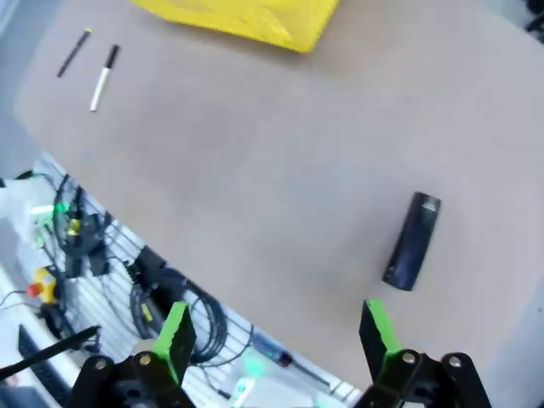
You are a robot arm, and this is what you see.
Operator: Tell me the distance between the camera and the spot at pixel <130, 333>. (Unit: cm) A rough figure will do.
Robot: 65 centimeters
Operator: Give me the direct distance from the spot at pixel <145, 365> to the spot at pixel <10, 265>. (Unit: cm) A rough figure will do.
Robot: 115 centimeters
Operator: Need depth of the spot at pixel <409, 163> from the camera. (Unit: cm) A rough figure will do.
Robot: 36 centimeters
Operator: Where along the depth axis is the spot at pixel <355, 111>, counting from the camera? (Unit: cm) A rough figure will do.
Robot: 37 centimeters
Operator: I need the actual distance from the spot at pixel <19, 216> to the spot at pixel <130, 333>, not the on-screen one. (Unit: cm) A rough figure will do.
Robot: 43 centimeters
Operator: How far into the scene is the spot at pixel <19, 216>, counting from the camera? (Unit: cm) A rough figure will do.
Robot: 62 centimeters
